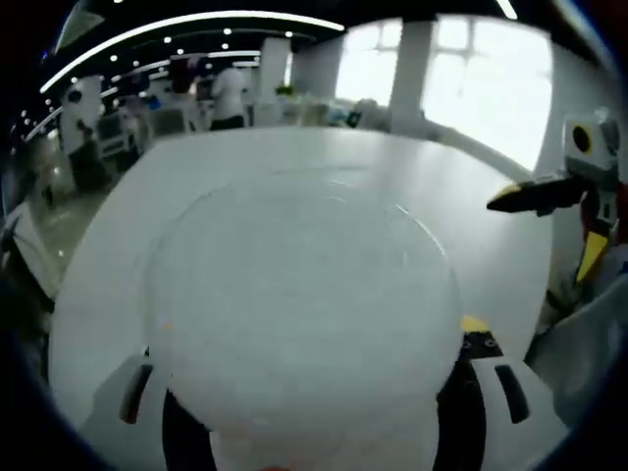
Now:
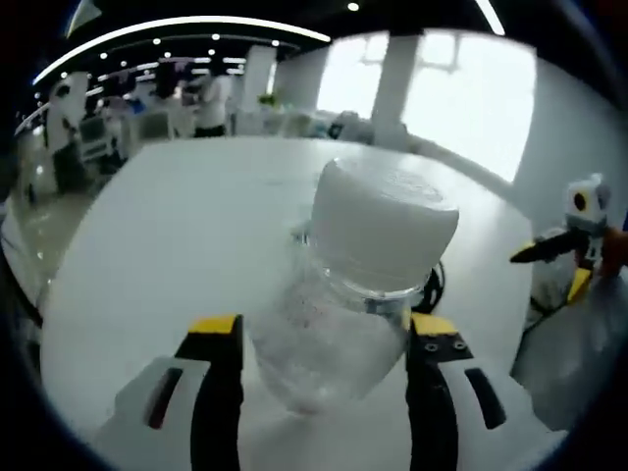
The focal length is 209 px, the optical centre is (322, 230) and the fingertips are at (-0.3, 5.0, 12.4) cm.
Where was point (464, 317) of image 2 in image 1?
[482, 308]
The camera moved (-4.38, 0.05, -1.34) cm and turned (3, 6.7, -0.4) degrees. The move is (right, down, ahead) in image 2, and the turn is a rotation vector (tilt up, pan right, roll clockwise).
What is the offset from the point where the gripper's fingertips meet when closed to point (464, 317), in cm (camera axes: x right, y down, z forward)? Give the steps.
Match in image 1: (482, 308)
Lens distortion: too large to triangulate
Depth ≈ 22.3 cm
Right of the camera ≈ 19.9 cm
Down from the camera ≈ 12.1 cm
From the fingertips = (right, down, depth) - fingertips = (19.9, 12.1, 22.3) - (-0.3, 5.0, 12.4) = (20.2, 7.1, 9.9) cm
Is that point where the fingertips would close? no
